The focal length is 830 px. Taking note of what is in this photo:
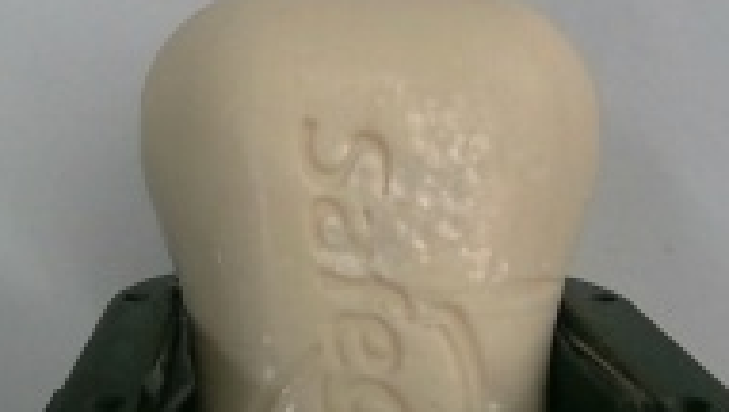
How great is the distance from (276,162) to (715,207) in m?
0.117

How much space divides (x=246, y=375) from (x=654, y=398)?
0.123 ft

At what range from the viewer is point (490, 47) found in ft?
0.285

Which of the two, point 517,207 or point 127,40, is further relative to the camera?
point 127,40

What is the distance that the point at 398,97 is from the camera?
0.269 feet

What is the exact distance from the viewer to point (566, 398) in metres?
0.086

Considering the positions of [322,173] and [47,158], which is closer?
[322,173]

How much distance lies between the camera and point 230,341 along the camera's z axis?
81mm

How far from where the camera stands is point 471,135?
0.083 meters

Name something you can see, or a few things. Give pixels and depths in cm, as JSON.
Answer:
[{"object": "soap bar", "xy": [372, 352], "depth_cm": 8.0}]

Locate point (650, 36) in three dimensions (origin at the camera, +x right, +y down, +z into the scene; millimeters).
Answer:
(55, -33, 172)

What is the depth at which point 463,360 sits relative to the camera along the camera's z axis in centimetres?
8.1

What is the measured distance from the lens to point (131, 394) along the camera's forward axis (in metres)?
0.071

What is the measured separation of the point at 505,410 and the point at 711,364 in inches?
3.77

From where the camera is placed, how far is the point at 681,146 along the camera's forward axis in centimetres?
16.9

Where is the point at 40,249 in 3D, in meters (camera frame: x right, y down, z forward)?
(-0.058, 0.008, 0.144)
